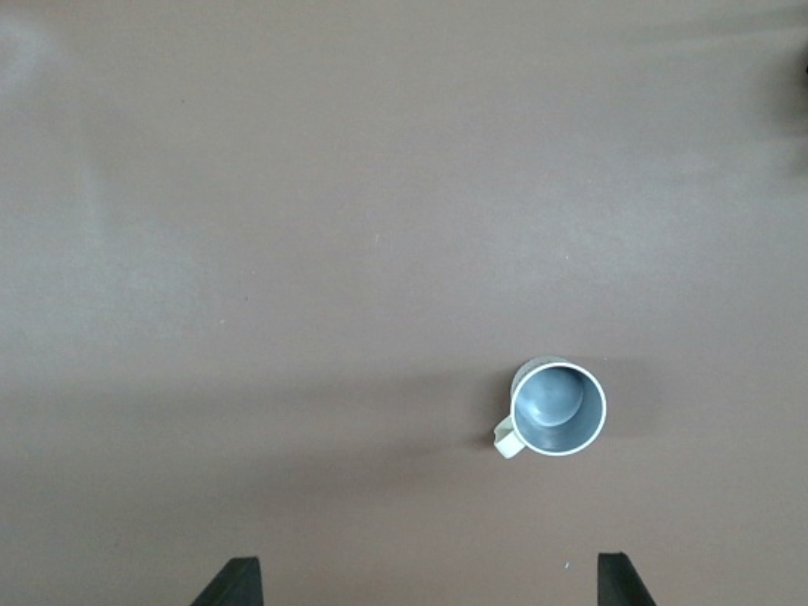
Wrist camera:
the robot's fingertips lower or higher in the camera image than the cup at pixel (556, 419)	lower
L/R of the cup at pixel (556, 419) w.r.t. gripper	right
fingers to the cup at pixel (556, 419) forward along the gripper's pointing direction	0.43 metres
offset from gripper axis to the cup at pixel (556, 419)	0.11 metres to the right, 0.06 metres down
